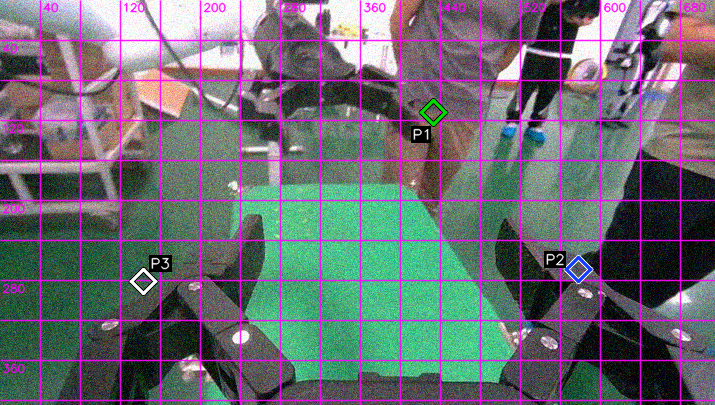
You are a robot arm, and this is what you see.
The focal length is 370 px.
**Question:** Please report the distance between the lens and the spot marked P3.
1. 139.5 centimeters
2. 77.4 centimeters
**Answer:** 1.

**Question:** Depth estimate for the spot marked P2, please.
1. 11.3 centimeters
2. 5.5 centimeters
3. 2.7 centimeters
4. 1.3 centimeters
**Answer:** 1.

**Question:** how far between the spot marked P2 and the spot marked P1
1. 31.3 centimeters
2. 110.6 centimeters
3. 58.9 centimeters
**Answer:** 2.

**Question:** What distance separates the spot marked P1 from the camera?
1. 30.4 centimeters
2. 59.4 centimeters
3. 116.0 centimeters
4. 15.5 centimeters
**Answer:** 3.

